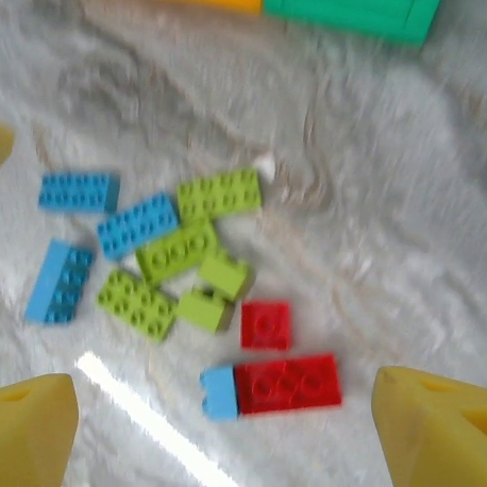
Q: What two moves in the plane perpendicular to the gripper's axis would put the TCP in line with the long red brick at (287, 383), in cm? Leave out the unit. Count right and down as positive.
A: (4.3, 12.8)
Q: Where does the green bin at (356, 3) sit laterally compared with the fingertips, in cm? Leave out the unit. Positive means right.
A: 9.6
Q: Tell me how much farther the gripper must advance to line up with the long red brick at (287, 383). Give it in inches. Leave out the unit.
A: 5.1
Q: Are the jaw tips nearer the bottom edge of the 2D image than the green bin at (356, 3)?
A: Yes.
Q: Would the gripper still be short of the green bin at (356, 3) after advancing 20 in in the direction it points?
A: No.
